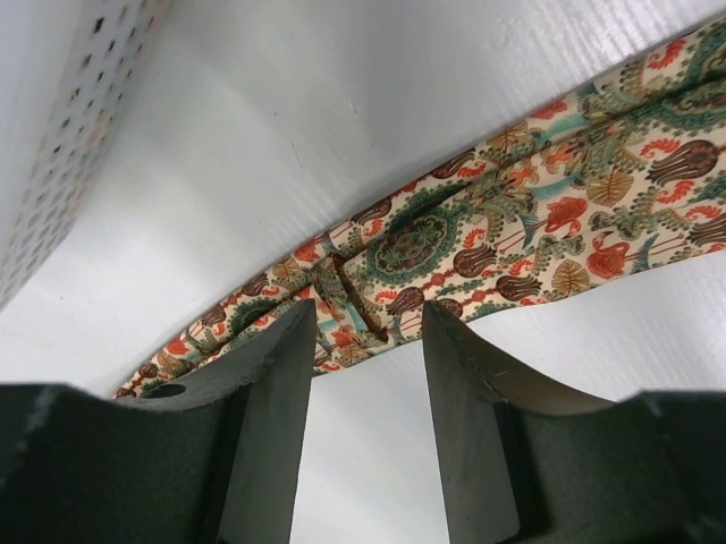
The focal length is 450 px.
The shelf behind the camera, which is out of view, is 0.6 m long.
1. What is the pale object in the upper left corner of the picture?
A white surface with rows of small holes
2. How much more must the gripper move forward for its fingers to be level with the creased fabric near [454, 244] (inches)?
1.8
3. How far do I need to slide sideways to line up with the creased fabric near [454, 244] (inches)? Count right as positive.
+1.5
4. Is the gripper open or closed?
The gripper is open.
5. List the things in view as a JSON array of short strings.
["patterned fabric", "white perforated object", "pale flat surface", "black gripper fingers"]
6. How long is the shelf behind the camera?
The shelf behind the camera is 0.6 m long.
